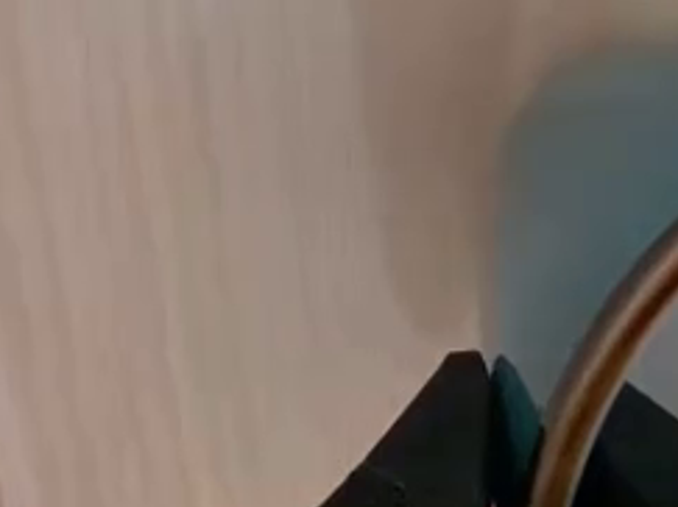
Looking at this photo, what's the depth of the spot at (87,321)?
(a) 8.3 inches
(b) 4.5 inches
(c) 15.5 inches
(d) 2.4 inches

(a) 8.3 inches

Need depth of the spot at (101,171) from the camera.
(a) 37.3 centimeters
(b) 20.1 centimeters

(b) 20.1 centimeters

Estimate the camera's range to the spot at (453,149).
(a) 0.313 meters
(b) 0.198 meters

(b) 0.198 meters

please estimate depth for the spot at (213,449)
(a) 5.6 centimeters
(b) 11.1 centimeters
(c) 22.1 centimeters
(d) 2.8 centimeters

(c) 22.1 centimeters

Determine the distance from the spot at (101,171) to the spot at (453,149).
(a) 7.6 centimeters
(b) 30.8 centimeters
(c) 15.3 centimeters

(a) 7.6 centimeters

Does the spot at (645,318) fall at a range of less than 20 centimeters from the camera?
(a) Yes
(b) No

(a) Yes

